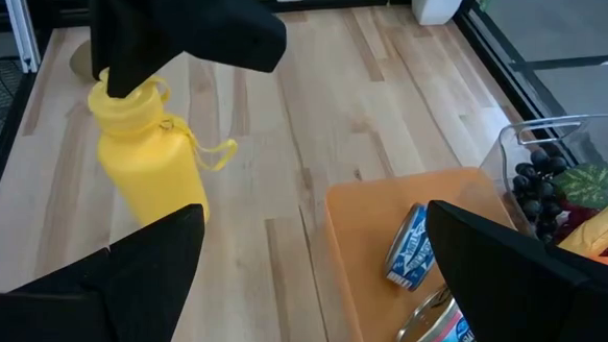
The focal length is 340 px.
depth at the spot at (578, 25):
2170 mm
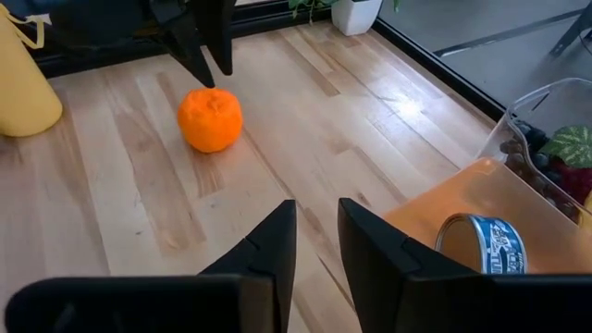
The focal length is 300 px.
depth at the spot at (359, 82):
484 mm
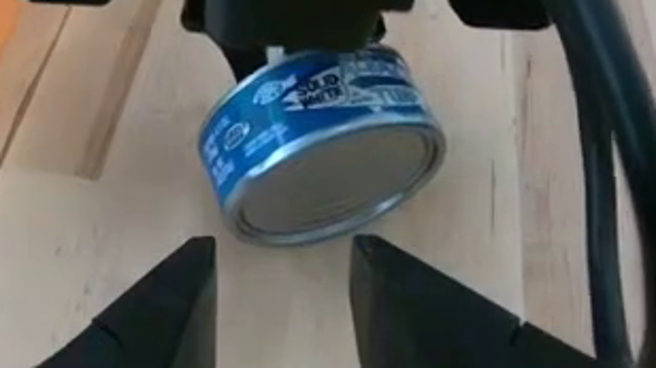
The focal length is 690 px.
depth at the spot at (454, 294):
87 mm
